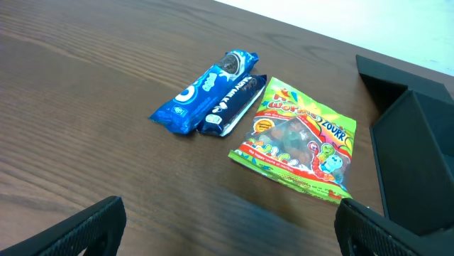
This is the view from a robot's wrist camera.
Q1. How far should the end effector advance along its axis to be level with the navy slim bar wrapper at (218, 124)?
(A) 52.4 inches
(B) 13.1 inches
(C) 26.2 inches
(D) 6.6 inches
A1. D

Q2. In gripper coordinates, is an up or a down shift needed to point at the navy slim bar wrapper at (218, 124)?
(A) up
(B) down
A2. B

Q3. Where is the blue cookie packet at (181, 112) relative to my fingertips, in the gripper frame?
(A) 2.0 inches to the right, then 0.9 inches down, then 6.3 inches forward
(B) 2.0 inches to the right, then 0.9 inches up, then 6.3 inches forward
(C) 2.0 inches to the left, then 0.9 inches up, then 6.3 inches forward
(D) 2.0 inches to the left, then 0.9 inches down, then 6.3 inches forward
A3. D

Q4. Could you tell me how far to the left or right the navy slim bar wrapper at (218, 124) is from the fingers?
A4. 0.5 inches to the left

